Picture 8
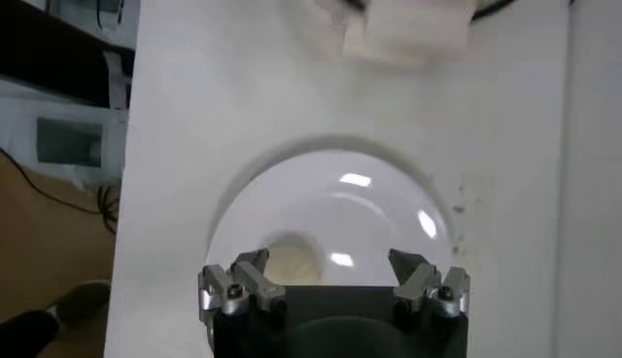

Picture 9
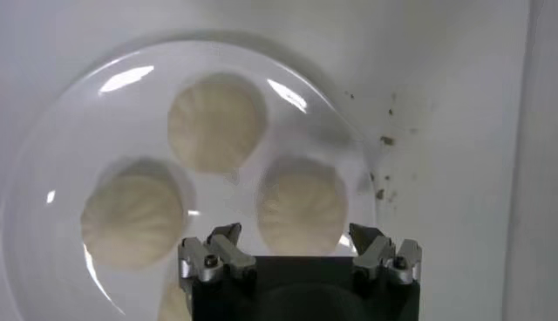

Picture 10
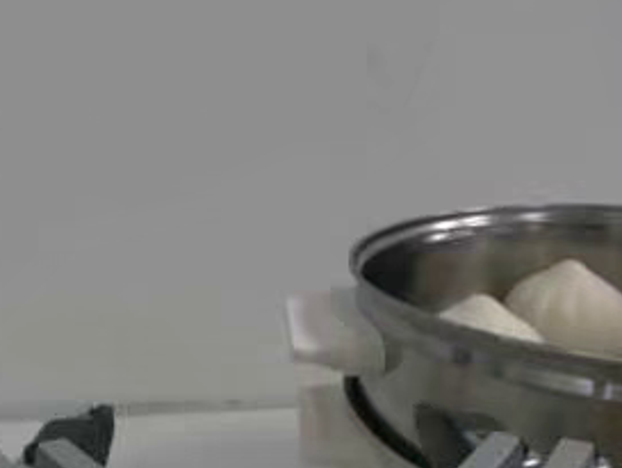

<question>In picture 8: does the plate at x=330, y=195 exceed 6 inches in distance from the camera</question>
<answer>yep</answer>
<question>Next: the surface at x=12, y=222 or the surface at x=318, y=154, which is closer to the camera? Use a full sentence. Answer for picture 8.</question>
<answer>Weighing the surface at x=12, y=222 against the surface at x=318, y=154 for camera distance, the nearer is the surface at x=318, y=154.</answer>
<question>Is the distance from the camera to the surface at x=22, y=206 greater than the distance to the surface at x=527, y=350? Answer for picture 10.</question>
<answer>yep</answer>
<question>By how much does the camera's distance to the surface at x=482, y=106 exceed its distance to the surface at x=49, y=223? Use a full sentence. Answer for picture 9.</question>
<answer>The range offset of the surface at x=482, y=106 beyond the surface at x=49, y=223 is 1.9 inches.</answer>
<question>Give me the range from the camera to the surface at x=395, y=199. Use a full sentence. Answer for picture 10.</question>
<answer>The surface at x=395, y=199 has a depth from the camera of 27.5 inches.</answer>
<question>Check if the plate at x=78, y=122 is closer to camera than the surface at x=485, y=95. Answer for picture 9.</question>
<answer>yep</answer>
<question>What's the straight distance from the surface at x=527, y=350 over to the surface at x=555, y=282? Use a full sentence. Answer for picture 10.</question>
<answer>The distance separating the surface at x=527, y=350 and the surface at x=555, y=282 is roughly 7.5 inches.</answer>
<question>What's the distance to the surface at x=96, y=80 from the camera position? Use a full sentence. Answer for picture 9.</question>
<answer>The estimated depth of the surface at x=96, y=80 from the camera is 9.3 inches.</answer>
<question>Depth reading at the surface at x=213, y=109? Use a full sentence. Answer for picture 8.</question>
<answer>The estimated depth of the surface at x=213, y=109 from the camera is 15.3 inches.</answer>
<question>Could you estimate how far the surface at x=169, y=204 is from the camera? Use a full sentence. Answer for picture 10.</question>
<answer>In camera coordinates, the surface at x=169, y=204 has a depth of 26.3 inches.</answer>
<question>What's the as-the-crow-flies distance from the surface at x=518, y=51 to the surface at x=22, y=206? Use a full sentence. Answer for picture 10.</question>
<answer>Going straight from the surface at x=518, y=51 to the surface at x=22, y=206 covers 18.2 inches.</answer>
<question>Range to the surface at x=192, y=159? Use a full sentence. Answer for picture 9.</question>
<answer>The surface at x=192, y=159 appears at a camera distance of 10.0 inches.</answer>
